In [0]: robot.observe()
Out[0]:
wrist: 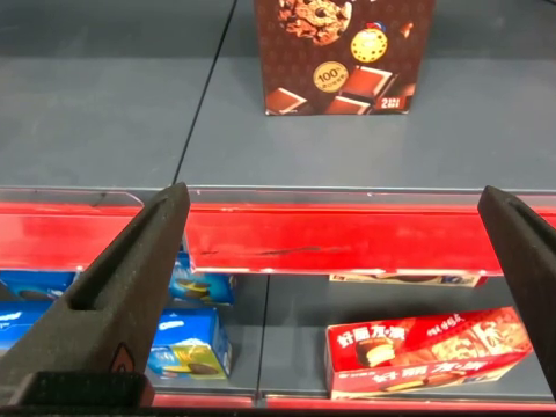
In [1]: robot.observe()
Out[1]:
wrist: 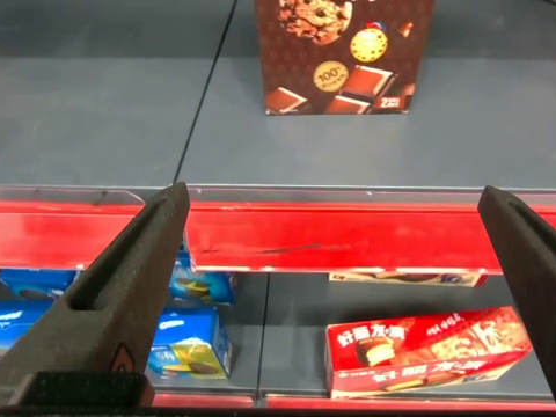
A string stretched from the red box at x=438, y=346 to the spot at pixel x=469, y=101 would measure 11.7 in.
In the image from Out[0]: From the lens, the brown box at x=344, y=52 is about 7.8 in away.
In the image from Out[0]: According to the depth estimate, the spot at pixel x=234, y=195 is 7.9 in from the camera.
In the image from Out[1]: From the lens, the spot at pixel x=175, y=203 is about 4.6 in away.
